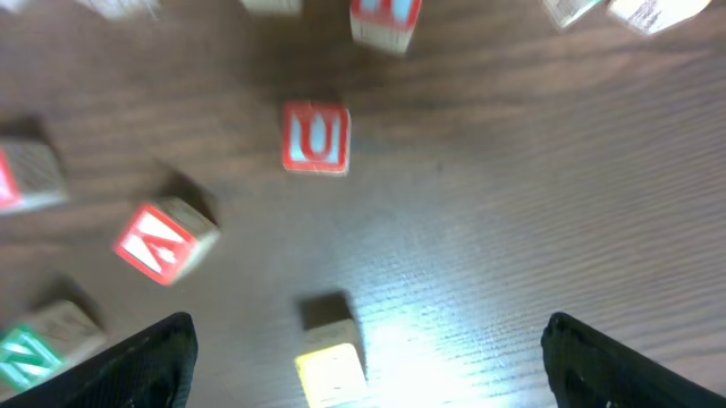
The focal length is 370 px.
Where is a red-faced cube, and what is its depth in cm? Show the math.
Location: (315, 139)
Edges: (283, 136), (349, 140)
Span in pixels = sqrt((349 - 283)^2 + (140 - 136)^2) = 66 px
Physical span ≈ 3.1 cm
Distance = focal length * physical span / span in pixels = 370 * 3.1 / 66 = 17.4 cm
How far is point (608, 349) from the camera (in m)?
0.071
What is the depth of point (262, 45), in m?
0.196
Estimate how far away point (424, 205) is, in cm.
20.7
